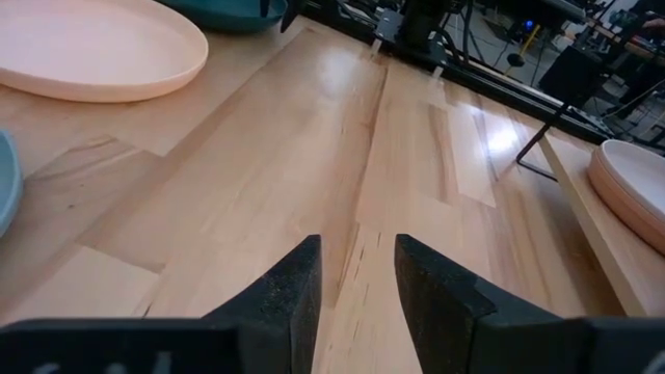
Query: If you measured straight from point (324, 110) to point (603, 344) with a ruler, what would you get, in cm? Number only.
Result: 32.5
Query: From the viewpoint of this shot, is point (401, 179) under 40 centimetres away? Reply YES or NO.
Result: YES
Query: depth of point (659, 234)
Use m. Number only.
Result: 0.263
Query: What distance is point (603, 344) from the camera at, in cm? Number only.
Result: 3.5
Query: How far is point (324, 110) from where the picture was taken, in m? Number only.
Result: 0.343
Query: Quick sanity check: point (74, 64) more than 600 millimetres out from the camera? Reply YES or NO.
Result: NO
